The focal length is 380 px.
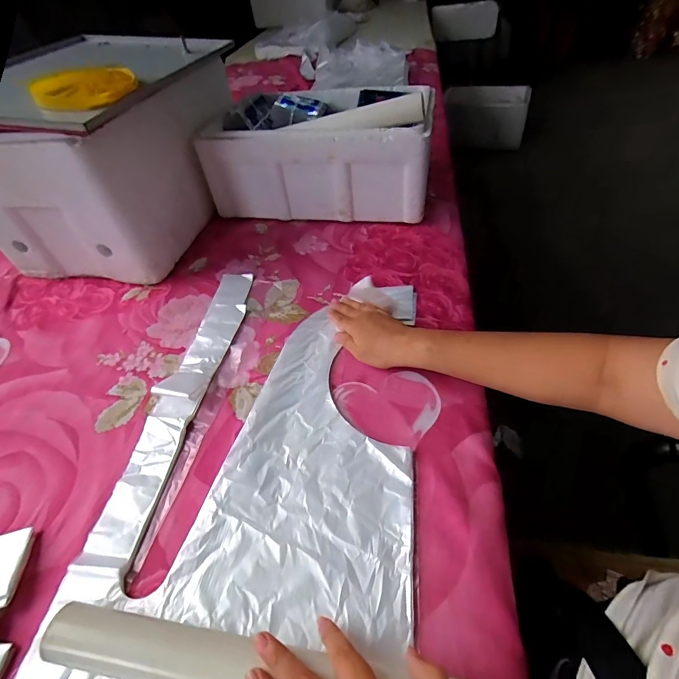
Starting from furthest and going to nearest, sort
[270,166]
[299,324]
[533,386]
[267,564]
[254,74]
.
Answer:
[254,74] > [270,166] > [299,324] > [533,386] > [267,564]

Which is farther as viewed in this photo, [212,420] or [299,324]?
[299,324]

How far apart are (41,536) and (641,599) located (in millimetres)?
544

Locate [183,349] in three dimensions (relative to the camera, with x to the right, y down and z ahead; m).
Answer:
(-0.216, 0.014, 0.530)

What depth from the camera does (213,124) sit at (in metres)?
0.69

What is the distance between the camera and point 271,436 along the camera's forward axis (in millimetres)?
424

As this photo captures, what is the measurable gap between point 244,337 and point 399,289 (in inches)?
9.17

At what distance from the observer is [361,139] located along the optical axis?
58.2 centimetres

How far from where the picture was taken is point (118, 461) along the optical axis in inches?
16.71

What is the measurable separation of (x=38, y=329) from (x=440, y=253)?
63.2 cm

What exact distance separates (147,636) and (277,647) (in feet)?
0.34

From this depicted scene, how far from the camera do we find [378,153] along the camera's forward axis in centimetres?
58.8

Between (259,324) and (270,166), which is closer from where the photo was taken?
(259,324)

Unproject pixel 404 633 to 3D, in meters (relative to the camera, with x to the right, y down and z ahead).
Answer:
(0.051, 0.230, 0.300)

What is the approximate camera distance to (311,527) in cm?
35.9

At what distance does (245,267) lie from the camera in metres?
0.64

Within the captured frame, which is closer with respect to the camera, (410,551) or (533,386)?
(410,551)

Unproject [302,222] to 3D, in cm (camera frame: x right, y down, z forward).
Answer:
(-6.8, -21.5, 70.2)

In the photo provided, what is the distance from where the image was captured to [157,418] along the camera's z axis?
443 millimetres

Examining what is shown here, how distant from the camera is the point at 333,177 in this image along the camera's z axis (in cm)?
63.2

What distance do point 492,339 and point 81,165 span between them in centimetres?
53.7

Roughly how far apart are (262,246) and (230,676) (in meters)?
0.56

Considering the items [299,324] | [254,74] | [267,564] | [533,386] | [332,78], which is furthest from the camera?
[254,74]
